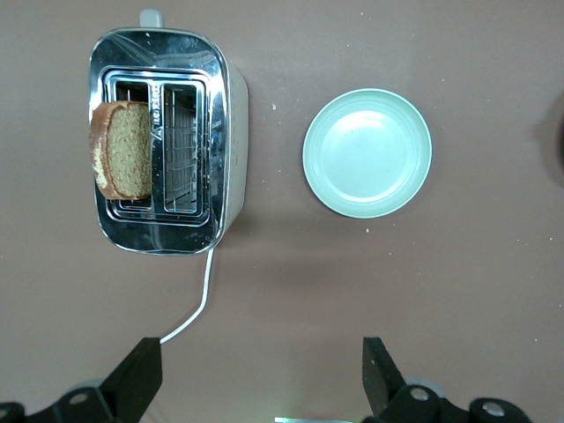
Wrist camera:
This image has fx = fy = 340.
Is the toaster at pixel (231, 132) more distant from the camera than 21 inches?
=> No
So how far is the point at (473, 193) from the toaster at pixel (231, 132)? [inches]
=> Approximately 16.3 inches
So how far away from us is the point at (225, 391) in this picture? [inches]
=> Approximately 25.7 inches
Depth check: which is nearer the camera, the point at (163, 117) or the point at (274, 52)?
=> The point at (163, 117)
